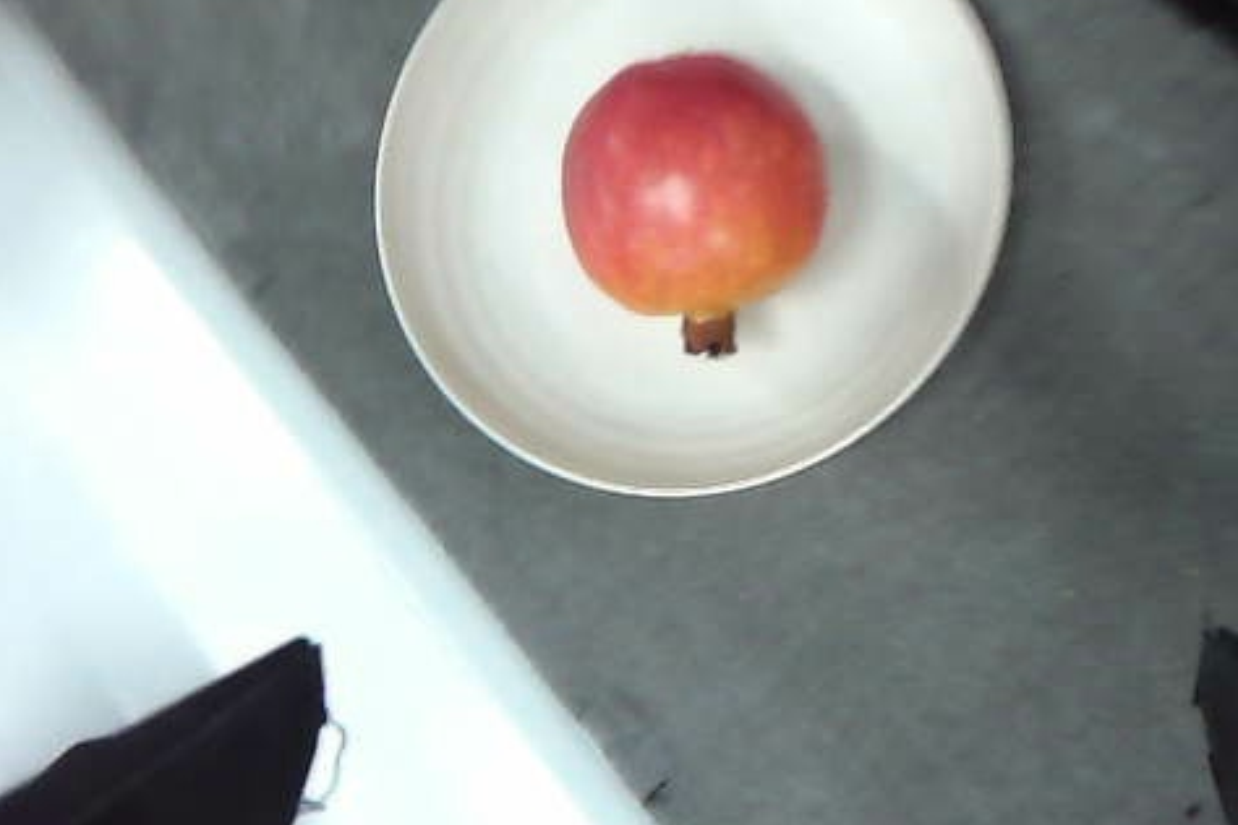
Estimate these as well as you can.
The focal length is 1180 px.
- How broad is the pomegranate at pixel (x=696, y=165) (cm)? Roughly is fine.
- 7 cm
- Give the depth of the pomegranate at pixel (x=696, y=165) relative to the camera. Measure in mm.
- 315 mm
